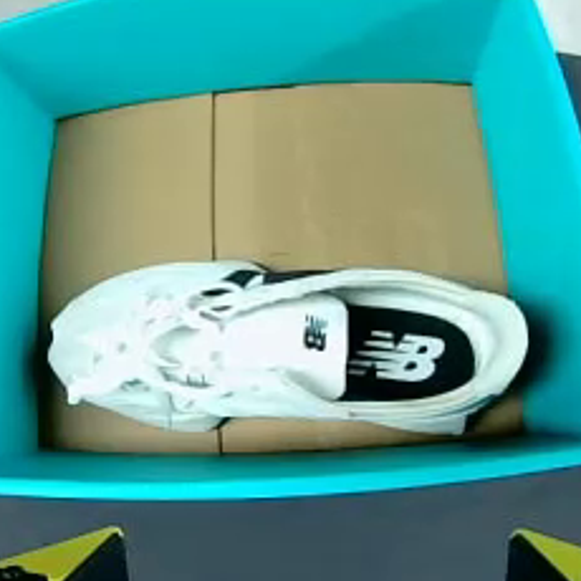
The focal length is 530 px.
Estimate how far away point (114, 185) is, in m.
0.381
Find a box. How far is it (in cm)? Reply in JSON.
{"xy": [215, 34], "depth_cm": 31.3}
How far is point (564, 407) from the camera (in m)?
0.285
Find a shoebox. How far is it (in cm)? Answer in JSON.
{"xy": [367, 109], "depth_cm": 38.3}
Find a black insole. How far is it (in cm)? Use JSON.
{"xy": [407, 354], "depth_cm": 31.3}
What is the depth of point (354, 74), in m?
0.375
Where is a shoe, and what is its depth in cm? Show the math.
Pixel: (170, 344)
Opposite edges: (287, 416), (288, 275)
Size in pixels = √((288 - 287)² + (416 - 275)²) = 141 px
Actual size ≈ 7.3 cm
Depth = focal length × actual size / size in pixels = 530 × 7.3 / 141 = 27.4 cm
